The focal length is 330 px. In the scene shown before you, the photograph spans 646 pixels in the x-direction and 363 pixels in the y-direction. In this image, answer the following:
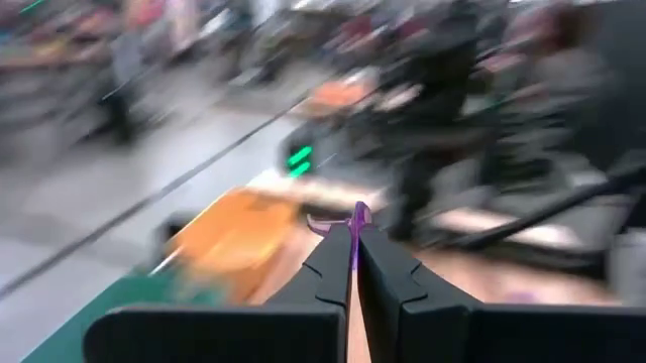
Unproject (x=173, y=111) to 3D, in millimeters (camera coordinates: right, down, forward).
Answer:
(-1979, -947, 4235)

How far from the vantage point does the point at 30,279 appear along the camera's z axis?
1.580 m

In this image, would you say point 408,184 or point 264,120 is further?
point 264,120

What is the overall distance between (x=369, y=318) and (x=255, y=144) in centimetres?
347.5

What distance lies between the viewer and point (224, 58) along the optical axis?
4.858 meters

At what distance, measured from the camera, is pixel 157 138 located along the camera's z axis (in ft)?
11.181

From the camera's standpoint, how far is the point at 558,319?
0.035m

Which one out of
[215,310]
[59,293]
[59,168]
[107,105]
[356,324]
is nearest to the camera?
[215,310]

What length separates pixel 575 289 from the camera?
22.97 inches

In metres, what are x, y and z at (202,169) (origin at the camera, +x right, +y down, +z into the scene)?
(-1.069, -0.124, 2.843)

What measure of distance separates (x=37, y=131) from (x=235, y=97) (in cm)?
244.6

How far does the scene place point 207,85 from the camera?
487.7cm

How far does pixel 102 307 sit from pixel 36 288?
5.315 feet

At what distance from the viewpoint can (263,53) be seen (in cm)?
478.7

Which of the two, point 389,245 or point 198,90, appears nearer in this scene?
point 389,245

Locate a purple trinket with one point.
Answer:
(355, 224)

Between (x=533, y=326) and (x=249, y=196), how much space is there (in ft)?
2.078

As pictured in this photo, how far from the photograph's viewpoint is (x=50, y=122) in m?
3.085
